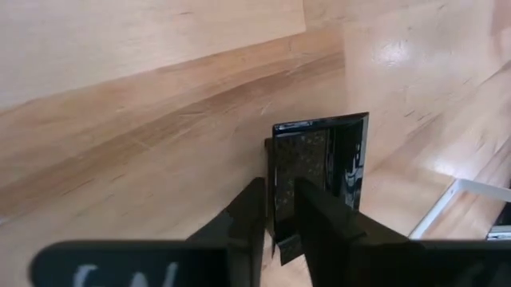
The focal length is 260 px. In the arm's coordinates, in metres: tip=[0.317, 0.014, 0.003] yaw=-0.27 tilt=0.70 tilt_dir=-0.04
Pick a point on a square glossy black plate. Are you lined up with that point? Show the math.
Square glossy black plate: at (320, 155)
Spot straight below the gripper: (281, 190)
Offset right in the image: about 0.023 m
Offset up in the image: about 0.011 m
Image right, in the arm's axes = (cos(yaw), sin(yaw)) = (cos(-0.27), sin(-0.27)) = (0.964, -0.267)
Image up, in the arm's axes = (-sin(yaw), cos(yaw)) = (0.267, 0.964)
Move = offset right * image right + offset up * image up = 0.023 * (0.964, -0.267) + 0.011 * (0.267, 0.964) = (0.025, 0.004) m
New position = tip + move = (0.317, 0.014) + (0.025, 0.004) = (0.342, 0.018) m
Length of the move = sqrt(0.025^2 + 0.004^2) = 0.025 m
Lined up (within 0.02 m)? 0.025 >= 0.02, so no
